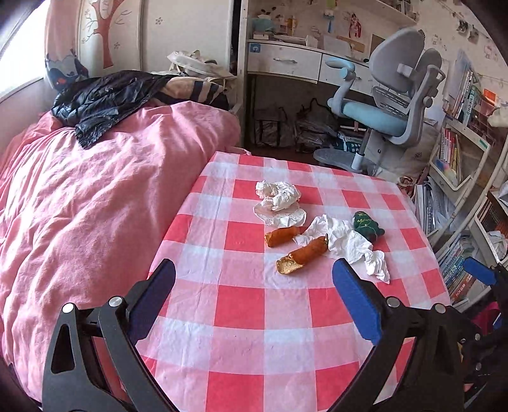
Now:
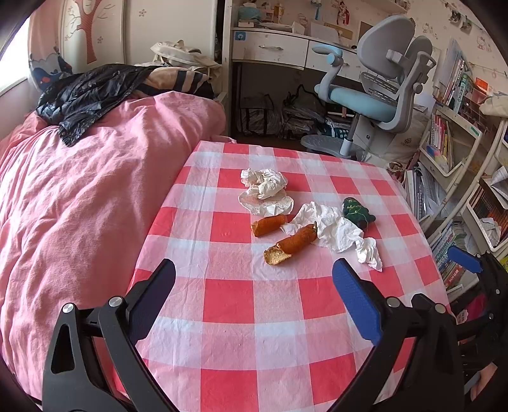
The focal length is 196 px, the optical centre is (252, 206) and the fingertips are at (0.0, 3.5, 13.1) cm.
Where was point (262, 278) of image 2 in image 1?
[274, 286]
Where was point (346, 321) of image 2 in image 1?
[353, 330]
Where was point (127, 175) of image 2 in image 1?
[144, 180]
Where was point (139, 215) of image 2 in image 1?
[155, 220]
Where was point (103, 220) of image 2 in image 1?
[119, 223]
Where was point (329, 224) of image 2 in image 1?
[340, 236]
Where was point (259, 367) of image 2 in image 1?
[267, 371]
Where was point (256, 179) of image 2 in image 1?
[270, 191]
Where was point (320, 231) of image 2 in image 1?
[331, 243]
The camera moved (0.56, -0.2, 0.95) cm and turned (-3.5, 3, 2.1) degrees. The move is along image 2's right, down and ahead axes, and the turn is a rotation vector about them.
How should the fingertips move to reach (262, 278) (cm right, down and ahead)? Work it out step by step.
In image 1: (274, 286)
Lens distortion: small
With the camera's turn undone = (274, 286) rotated by (3.5, -3, -2.1) degrees = (266, 271)
Disparity in y = 271 - 278 = -7 px, too small to triangulate
Depth by eye ≈ 22.3 cm
Right of the camera ≈ 1.2 cm
Down from the camera ≈ 8.7 cm
From the fingertips = (right, down, depth) - fingertips = (1.2, 8.7, 22.3) - (0.0, 3.5, 13.1) = (1.2, 5.2, 9.2) cm
Between the fingers? no
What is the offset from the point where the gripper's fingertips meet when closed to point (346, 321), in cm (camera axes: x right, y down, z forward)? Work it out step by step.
In image 1: (353, 330)
Lens distortion: too large to triangulate
Depth by eye ≈ 18.5 cm
Right of the camera ≈ 11.2 cm
Down from the camera ≈ 13.8 cm
From the fingertips = (right, down, depth) - fingertips = (11.2, 13.8, 18.5) - (0.0, 3.5, 13.1) = (11.2, 10.3, 5.4) cm
Between the fingers? no
